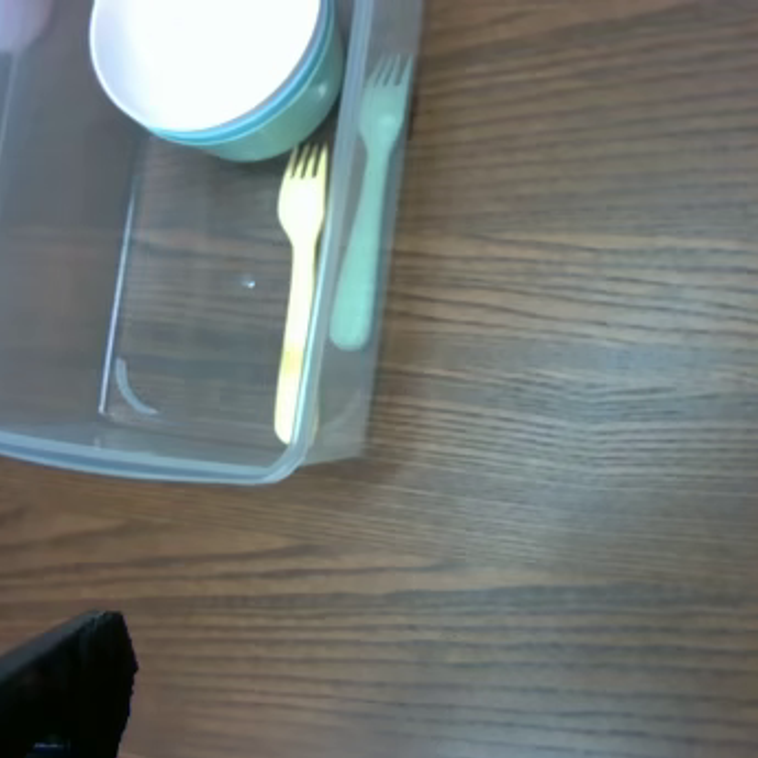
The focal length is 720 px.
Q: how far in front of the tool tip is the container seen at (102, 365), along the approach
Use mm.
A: 298
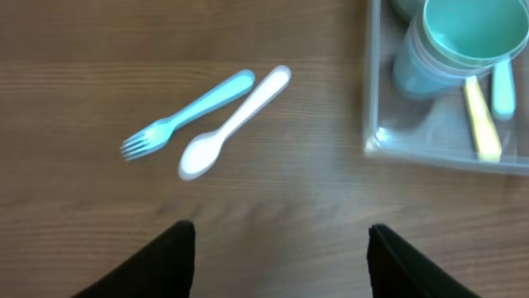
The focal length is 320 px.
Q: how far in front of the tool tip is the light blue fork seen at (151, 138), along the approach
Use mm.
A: 229
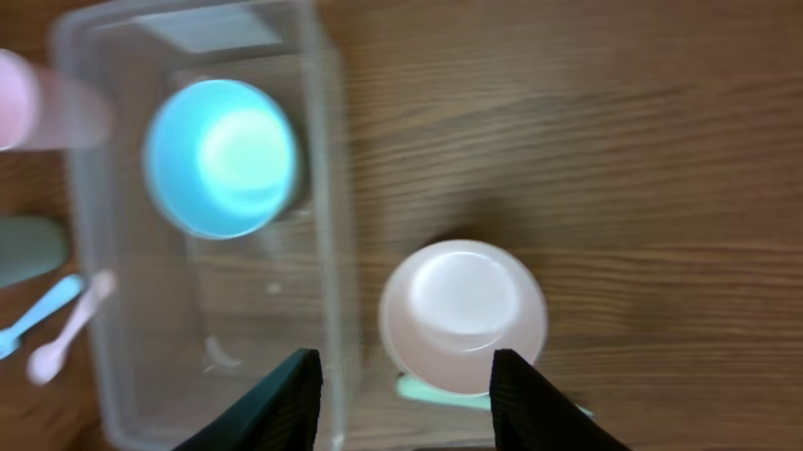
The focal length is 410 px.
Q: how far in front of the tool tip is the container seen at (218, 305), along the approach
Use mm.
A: 248
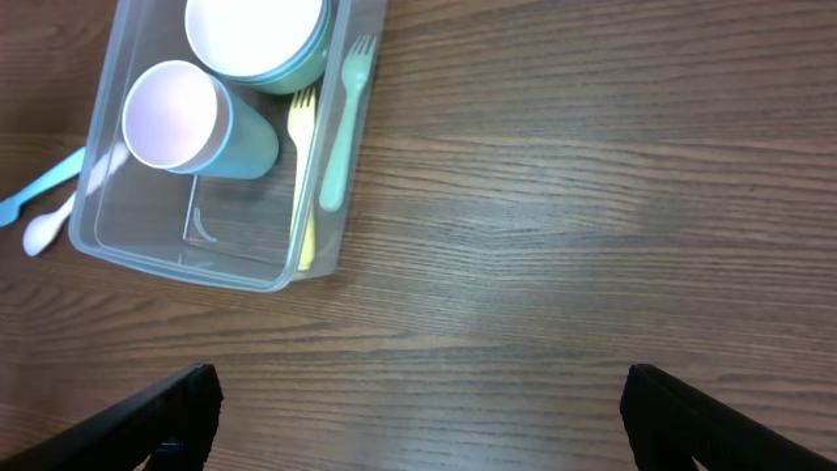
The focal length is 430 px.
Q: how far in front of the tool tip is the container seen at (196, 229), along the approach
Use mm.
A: 291
